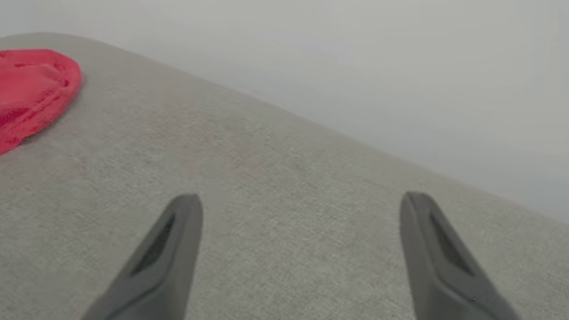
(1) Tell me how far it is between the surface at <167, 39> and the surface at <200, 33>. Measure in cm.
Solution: 6
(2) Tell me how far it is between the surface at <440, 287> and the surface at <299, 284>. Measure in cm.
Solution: 20
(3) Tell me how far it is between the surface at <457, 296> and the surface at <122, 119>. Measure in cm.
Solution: 37
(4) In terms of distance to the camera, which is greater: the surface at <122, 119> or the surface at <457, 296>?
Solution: surface at <122, 119>
